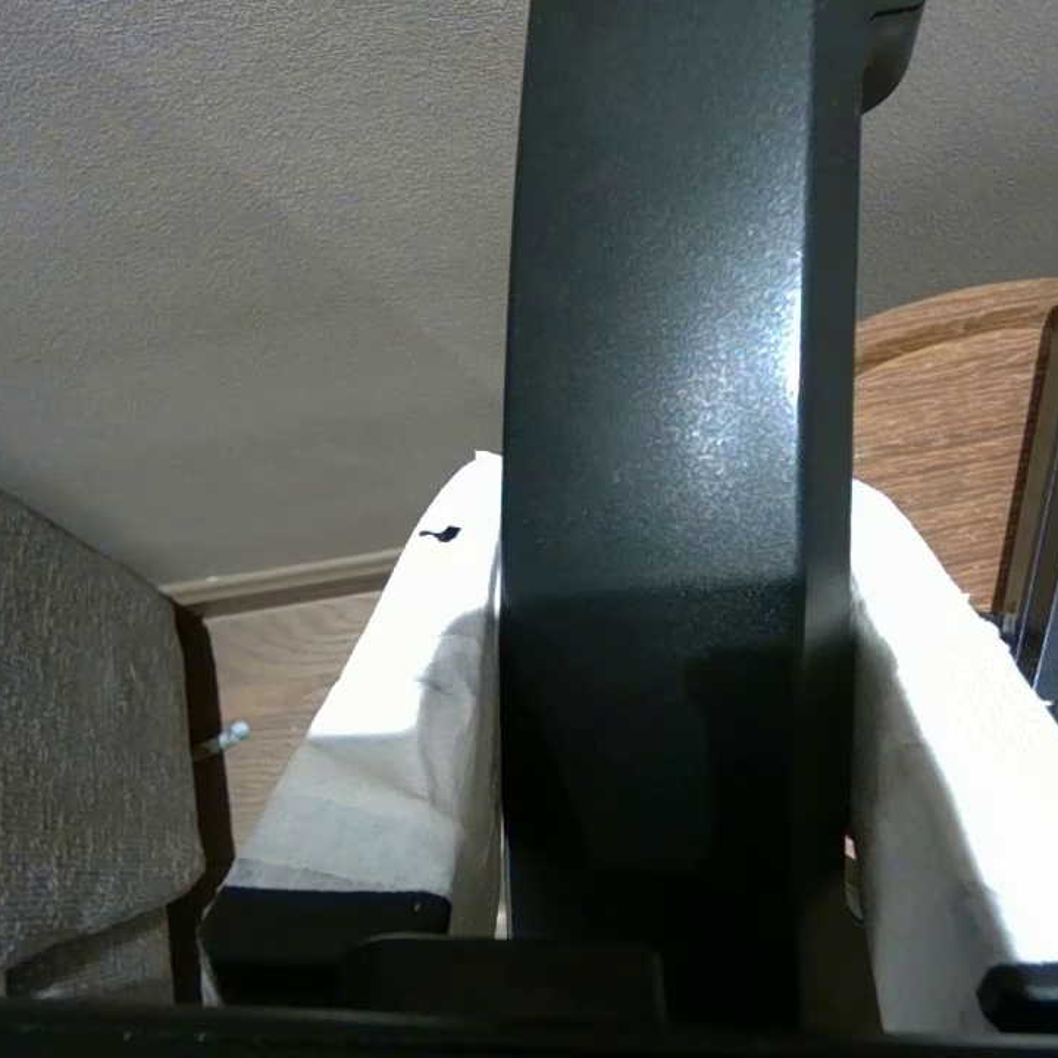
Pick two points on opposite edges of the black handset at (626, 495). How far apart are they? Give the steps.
True size ≈ 3.3 cm
Endpoints: (506, 484), (847, 516)
Apparent size = √((847 − 506)² + (516 − 484)²) = 342 px
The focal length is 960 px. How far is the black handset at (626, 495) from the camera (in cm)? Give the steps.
Depth = focal length × true size / apparent size = 960 × 3.3 / 342 = 9.3 cm
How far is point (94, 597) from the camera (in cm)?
65.3
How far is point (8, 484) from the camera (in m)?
0.596
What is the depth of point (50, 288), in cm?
41.5
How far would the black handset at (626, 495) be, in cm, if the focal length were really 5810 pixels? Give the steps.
Depth = focal length × true size / apparent size = 5810 × 3.3 / 342 = 56.1 cm
